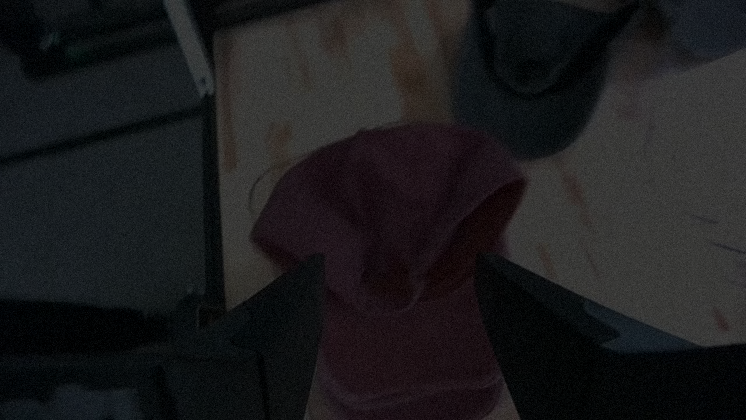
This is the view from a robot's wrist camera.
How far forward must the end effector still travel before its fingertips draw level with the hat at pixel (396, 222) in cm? 17.9 centimetres
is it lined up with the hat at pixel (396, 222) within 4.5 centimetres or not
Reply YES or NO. NO
